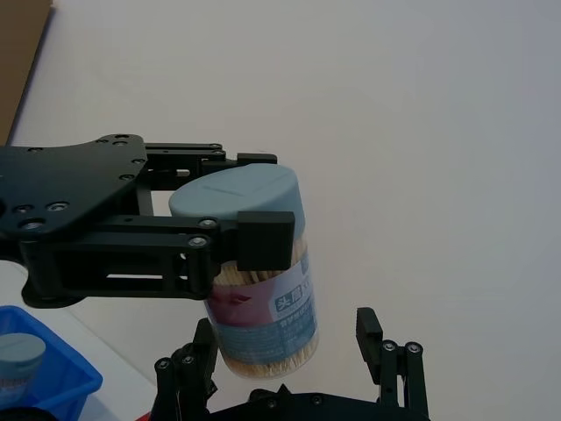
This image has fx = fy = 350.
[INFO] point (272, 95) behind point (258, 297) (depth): 33.2cm
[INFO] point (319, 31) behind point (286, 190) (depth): 31.1cm
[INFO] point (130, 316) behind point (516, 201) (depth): 19.0cm
